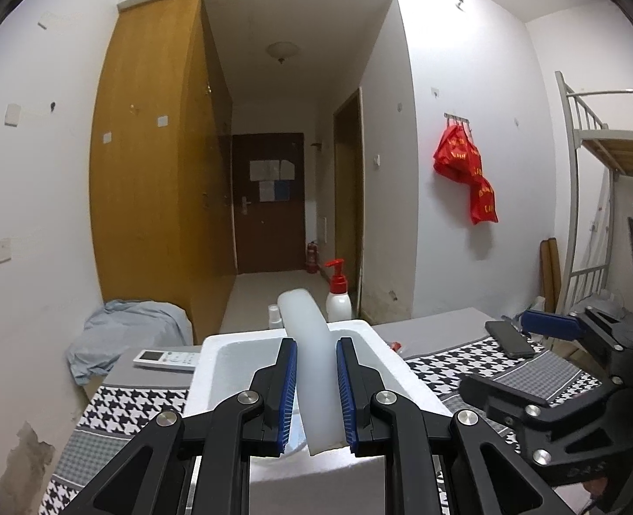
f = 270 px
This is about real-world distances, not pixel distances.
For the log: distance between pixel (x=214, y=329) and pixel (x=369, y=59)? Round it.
approximately 8 feet

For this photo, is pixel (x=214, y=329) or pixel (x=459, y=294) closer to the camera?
pixel (x=459, y=294)

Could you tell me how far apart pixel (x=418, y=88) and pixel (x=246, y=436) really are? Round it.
approximately 6 feet

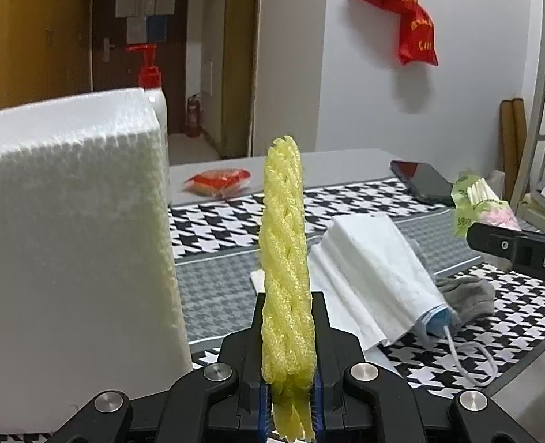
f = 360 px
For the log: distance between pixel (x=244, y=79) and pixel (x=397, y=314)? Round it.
approximately 9 feet

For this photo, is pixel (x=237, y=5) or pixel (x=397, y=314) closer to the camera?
pixel (x=397, y=314)

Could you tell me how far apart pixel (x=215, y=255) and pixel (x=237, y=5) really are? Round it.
approximately 9 feet

